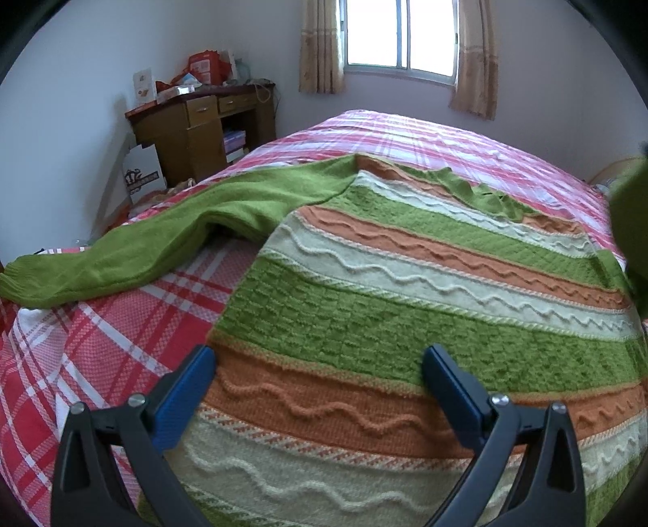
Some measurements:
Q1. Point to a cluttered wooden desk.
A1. column 202, row 129

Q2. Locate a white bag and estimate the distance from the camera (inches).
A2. column 144, row 172, 46.1 inches

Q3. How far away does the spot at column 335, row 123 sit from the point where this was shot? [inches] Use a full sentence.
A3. The distance between the lens and the spot at column 335, row 123 is 28.2 inches.

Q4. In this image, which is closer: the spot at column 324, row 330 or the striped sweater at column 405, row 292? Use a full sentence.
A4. The nearer to the camera, of the spot at column 324, row 330 and the striped sweater at column 405, row 292, is the spot at column 324, row 330.

